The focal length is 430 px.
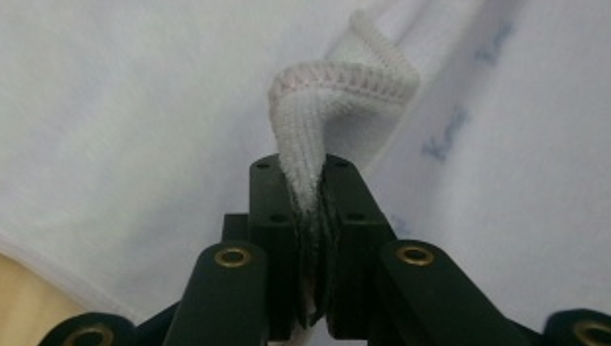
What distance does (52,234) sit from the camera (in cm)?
14.4

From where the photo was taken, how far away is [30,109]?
0.17 m

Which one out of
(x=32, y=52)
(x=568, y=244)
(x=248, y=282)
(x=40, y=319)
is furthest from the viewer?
(x=32, y=52)

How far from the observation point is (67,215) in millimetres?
148

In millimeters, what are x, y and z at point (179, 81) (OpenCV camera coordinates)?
(-54, -39, 181)

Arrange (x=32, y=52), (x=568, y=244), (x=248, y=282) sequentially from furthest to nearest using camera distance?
(x=32, y=52) > (x=568, y=244) > (x=248, y=282)

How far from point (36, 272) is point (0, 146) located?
5.9cm

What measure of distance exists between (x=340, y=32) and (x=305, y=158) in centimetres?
10.7

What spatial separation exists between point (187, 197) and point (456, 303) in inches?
4.42

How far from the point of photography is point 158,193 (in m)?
0.15

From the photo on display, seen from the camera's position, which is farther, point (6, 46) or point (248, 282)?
point (6, 46)

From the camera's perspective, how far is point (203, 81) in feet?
0.59

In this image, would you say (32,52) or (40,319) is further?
(32,52)

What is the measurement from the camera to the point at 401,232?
150 mm

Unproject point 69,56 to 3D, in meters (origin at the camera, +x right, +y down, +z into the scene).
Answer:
(-0.106, -0.053, 0.186)

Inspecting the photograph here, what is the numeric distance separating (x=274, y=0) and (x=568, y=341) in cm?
18.4

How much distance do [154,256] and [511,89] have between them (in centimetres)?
15.6

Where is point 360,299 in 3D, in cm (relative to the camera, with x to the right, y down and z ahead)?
(1.1, 2.5, 8.3)

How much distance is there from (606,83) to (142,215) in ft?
0.64

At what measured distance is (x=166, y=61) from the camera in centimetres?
18.6

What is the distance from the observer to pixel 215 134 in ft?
0.55

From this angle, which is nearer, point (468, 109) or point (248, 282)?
point (248, 282)

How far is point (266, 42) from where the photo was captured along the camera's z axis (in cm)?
19.2
